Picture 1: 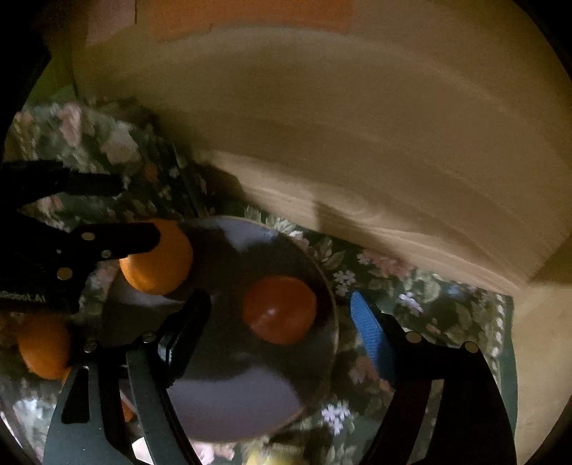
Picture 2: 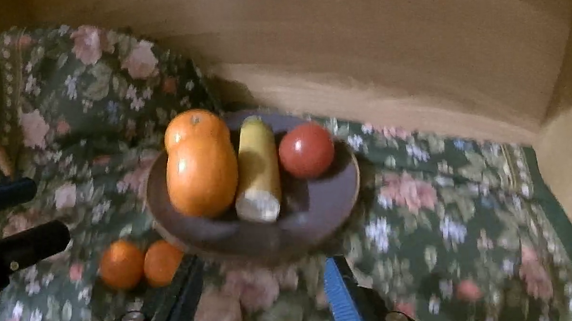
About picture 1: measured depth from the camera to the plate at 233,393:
12.8 cm.
